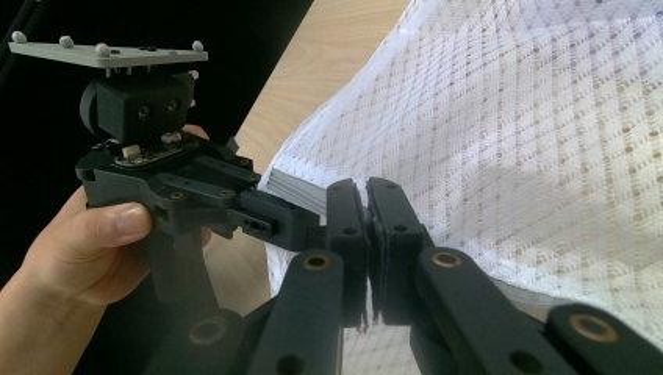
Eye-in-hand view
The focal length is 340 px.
Which of these two is further from the camera: the spot at x=557, y=200, the spot at x=271, y=127? spot at x=271, y=127
What's the range from the camera to the spot at x=113, y=74 (millimeters)? 136
How much distance separates the camera from the spot at x=243, y=163 (millimeters)? 162
Tell me which of the spot at x=94, y=317 and the spot at x=516, y=169 sits nearer to the lens. spot at x=516, y=169
Say the depth of the spot at x=246, y=138. Answer in millimeters. 425
how far the spot at x=557, y=200 from the spot at x=113, y=74
Answer in millimeters. 177
